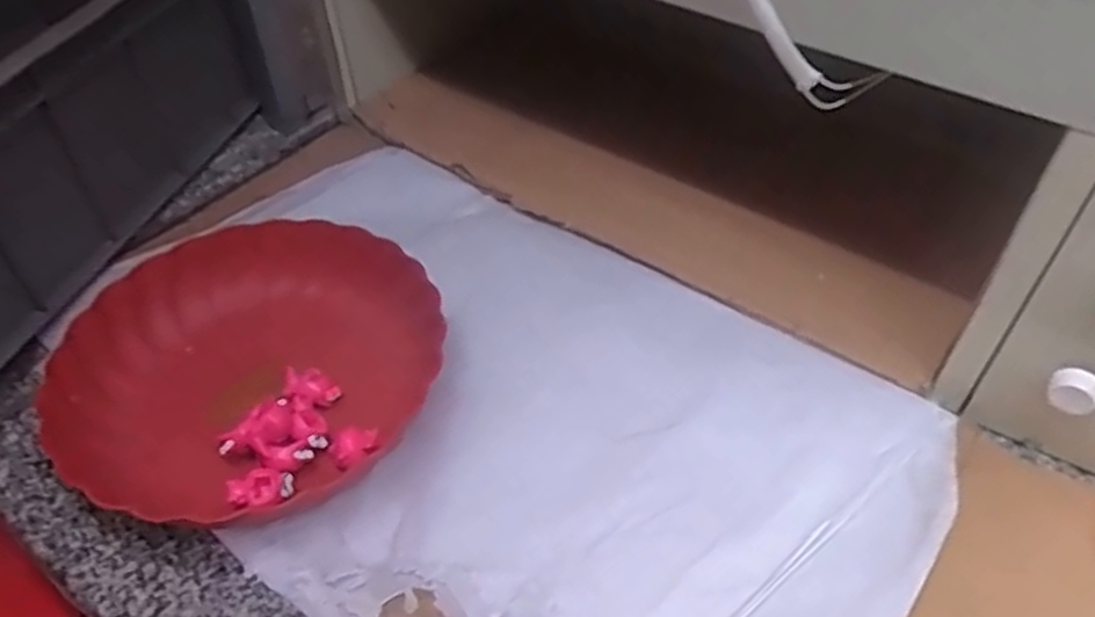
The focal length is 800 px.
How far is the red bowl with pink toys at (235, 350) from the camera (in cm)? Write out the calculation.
Edges: (46, 363), (442, 363)
Real size ~ 27.8 cm
Size in the image = 442 - 46 = 396 px
Distance from the camera = focal length * real size / size in the image = 800 * 27.8 / 396 = 56.2 cm
